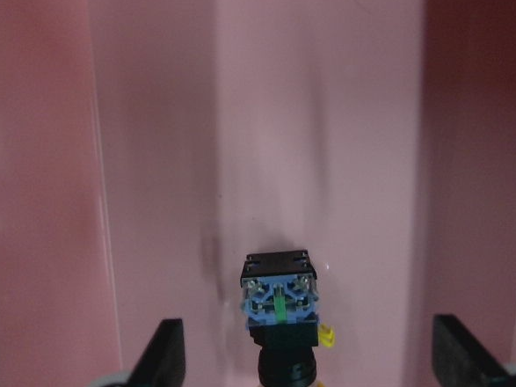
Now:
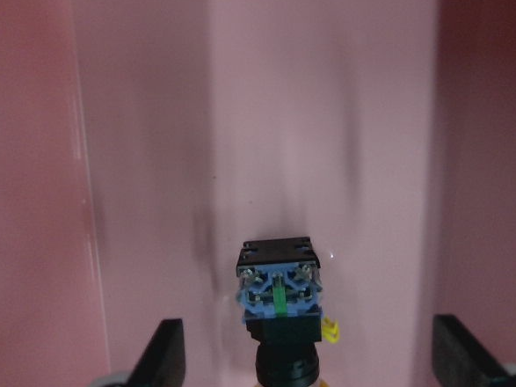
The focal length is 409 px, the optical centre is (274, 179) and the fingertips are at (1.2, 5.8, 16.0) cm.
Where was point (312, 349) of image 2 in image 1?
[310, 353]
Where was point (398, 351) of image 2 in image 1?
[389, 355]
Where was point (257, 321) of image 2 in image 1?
[259, 328]
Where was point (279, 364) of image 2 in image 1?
[279, 367]
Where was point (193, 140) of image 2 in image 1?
[201, 164]
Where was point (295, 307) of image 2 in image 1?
[294, 315]
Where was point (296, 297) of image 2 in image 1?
[295, 306]
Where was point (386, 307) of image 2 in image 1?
[377, 314]
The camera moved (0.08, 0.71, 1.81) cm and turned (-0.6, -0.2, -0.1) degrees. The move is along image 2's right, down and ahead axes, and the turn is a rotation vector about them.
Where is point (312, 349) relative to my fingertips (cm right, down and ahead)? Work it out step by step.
Same point in image 1: (310, 353)
Lens distortion: small
Corrected for the turn = (310, 353) rotated by (0.6, 0.2, 0.1) degrees = (311, 348)
Parallax in x = 311 − 312 = -1 px, too small to triangulate
Depth ≈ 17.8 cm
Right of the camera = (x − centre x) × depth / focal length = (312 − 274) × 17.8 / 409 = 1.7 cm
Down from the camera = (y − centre y) × depth / focal length = (349 − 179) × 17.8 / 409 = 7.4 cm
From the fingertips = (right, down, depth) − fingertips = (1.7, 7.4, 17.8) − (1.2, 5.8, 16.0) = (0.5, 1.6, 1.8) cm
Would the fingertips close on that exact spot? no
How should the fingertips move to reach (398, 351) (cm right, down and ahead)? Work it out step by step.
Same point in image 1: (389, 355)
Lens distortion: small
Corrected for the turn = (389, 355) rotated by (0.6, 0.2, 0.1) degrees = (390, 350)
Parallax in x = 390 − 398 = -8 px, too small to triangulate
Depth ≈ 20.5 cm
Right of the camera = (x − centre x) × depth / focal length = (398 − 274) × 20.5 / 409 = 6.2 cm
Down from the camera = (y − centre y) × depth / focal length = (351 − 179) × 20.5 / 409 = 8.6 cm
From the fingertips = (right, down, depth) − fingertips = (6.2, 8.6, 20.5) − (1.2, 5.8, 16.0) = (5.0, 2.8, 4.5) cm
Would the fingertips close on that exact spot? no
